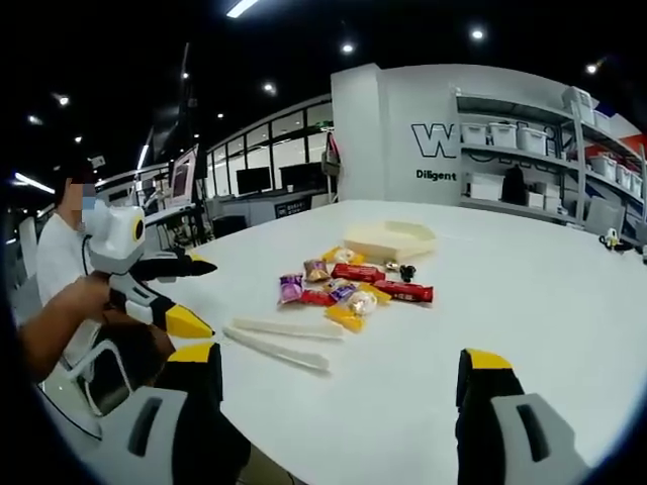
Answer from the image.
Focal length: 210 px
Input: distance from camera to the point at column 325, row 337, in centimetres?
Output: around 21.7cm
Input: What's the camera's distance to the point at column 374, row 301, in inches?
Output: around 9.9in
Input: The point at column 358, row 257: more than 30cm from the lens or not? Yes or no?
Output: yes
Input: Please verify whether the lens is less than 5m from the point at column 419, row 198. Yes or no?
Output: yes
